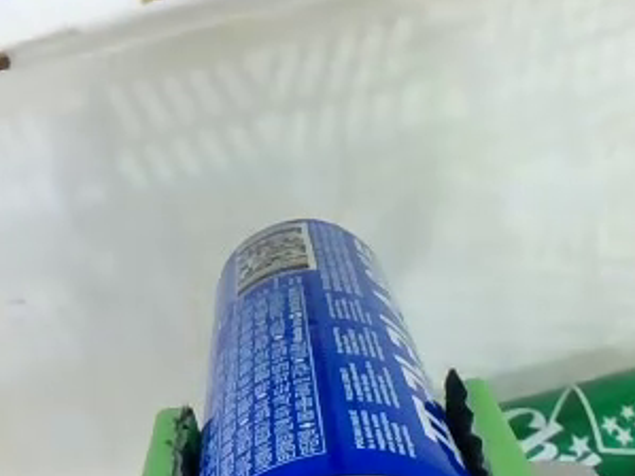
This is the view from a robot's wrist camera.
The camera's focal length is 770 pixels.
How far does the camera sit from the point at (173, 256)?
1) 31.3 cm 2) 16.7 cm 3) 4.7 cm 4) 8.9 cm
1)
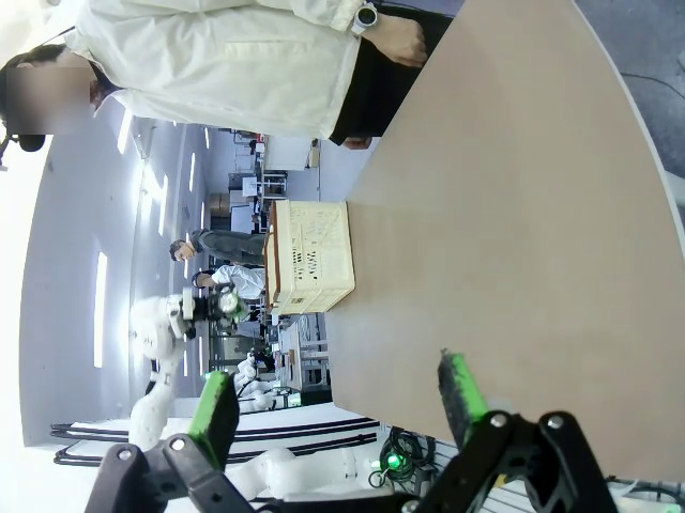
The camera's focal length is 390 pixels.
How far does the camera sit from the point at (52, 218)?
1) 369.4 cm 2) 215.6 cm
2)
